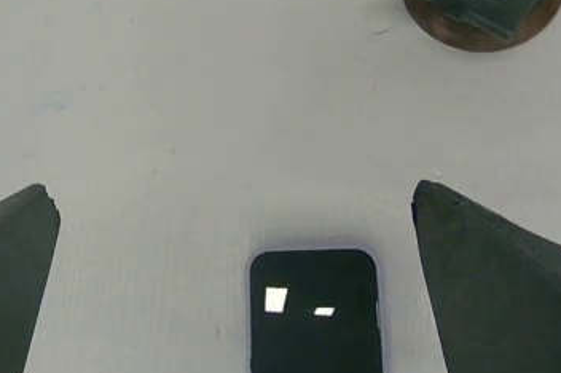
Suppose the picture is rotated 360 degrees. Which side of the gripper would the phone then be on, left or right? right
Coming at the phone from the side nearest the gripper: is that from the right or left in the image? left
